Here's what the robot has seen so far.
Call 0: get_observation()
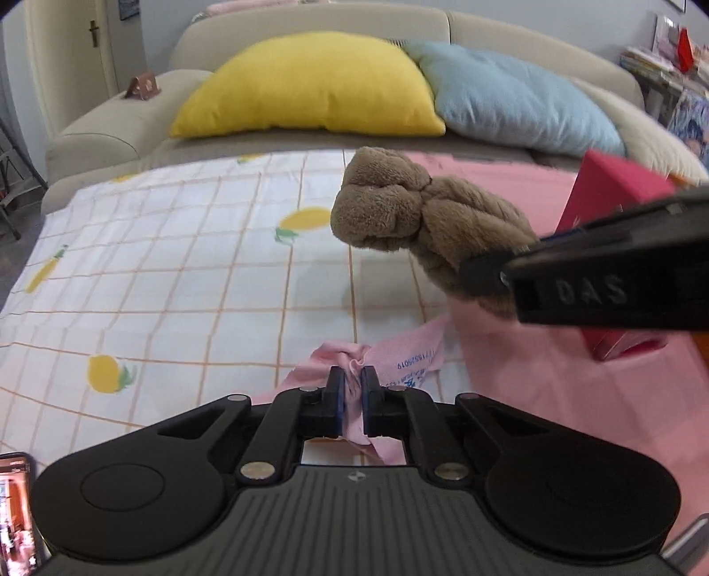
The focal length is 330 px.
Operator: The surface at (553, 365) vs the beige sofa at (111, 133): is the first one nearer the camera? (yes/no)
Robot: yes
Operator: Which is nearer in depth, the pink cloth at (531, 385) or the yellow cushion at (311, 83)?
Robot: the pink cloth
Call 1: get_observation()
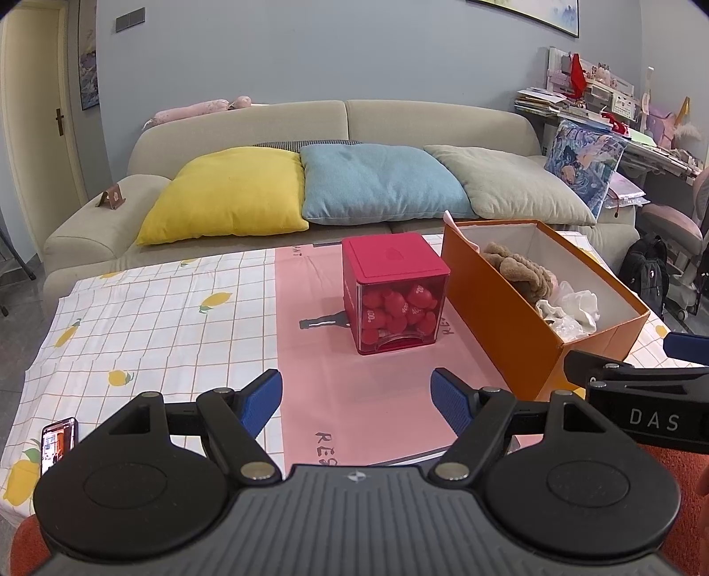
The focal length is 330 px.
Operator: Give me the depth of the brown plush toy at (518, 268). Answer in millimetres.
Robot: about 440 mm
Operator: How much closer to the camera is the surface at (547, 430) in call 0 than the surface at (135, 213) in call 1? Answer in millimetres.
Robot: 812 mm
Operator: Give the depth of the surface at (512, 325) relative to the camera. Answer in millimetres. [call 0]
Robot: about 229 mm
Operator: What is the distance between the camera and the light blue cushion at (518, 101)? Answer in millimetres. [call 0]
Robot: about 418 mm
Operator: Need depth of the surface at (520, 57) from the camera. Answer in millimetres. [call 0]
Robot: about 862 mm
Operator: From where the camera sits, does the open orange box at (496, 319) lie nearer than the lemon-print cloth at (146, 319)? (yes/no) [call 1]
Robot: yes
